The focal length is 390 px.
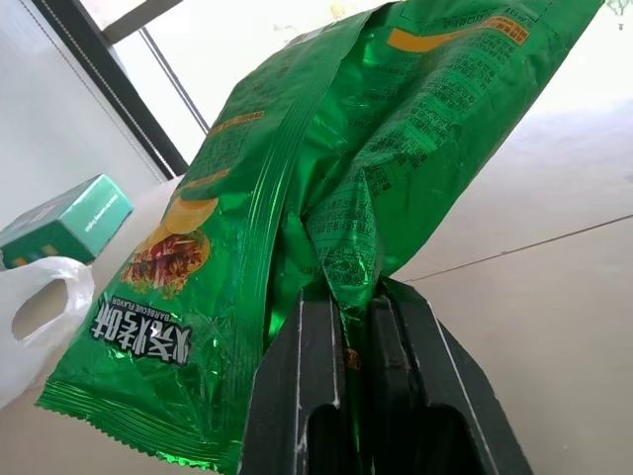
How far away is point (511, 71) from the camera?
10.1 cm

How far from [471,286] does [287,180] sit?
0.484 ft

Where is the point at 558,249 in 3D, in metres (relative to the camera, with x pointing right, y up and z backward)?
(0.129, -0.006, -0.202)

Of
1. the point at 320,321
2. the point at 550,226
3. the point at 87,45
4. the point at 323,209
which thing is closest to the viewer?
the point at 320,321

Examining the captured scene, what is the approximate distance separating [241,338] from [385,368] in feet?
0.157

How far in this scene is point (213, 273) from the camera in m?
0.109

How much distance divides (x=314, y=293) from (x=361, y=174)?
0.029 metres

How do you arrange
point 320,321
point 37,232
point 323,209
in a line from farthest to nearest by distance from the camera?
1. point 37,232
2. point 323,209
3. point 320,321

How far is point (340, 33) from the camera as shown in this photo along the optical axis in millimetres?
127

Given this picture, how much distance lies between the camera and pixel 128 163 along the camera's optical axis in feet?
2.733

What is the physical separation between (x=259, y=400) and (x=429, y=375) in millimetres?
27

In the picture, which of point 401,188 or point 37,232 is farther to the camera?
point 37,232

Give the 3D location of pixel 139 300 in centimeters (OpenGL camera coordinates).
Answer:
(-5.2, -1.9, -11.8)

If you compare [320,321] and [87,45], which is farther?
[87,45]

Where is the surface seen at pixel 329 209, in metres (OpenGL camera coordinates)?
(0.004, 0.007, -0.092)

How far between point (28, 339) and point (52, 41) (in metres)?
0.646

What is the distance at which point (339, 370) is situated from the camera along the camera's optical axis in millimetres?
63

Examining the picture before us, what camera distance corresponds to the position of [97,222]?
0.542 meters

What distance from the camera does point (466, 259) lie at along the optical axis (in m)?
0.226

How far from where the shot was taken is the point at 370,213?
0.086m

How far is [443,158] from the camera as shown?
9.4 centimetres

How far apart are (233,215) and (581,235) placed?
187mm

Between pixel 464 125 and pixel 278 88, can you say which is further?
pixel 278 88
